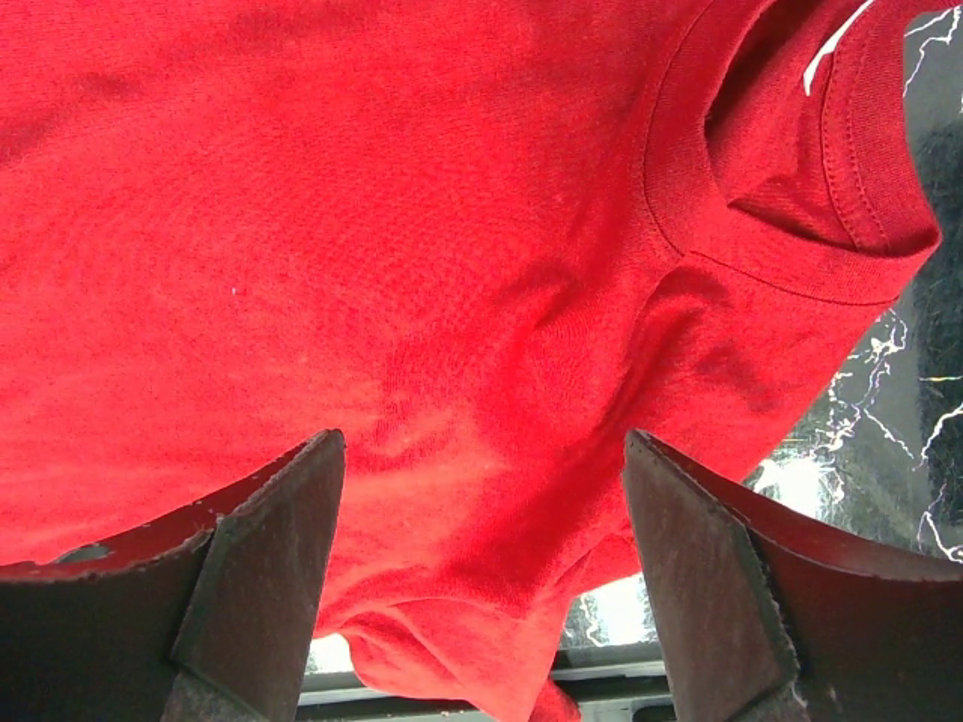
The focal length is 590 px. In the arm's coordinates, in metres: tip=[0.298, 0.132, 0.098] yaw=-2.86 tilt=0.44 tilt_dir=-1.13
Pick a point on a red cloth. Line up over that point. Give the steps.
Red cloth: at (486, 236)
Going straight down, the gripper lands at: (499, 326)
Offset right in the picture ≈ -0.004 m
Offset up in the picture ≈ 0.033 m
Picture right, in the arm's axes = (cos(yaw), sin(yaw)) = (cos(-2.86), sin(-2.86)) = (-0.961, -0.278)
Picture up, in the arm's axes = (-sin(yaw), cos(yaw)) = (0.278, -0.961)
Move = offset right * picture right + offset up * picture up = -0.004 * (-0.961, -0.278) + 0.033 * (0.278, -0.961) = (0.013, -0.031) m
Goal = tip + move = (0.298, 0.132) + (0.013, -0.031) = (0.311, 0.101) m
Length of the move = sqrt(0.013^2 + (-0.031)^2) = 0.034 m
Lined up before the move (within 0.02 m)? 0.034 >= 0.02, so no
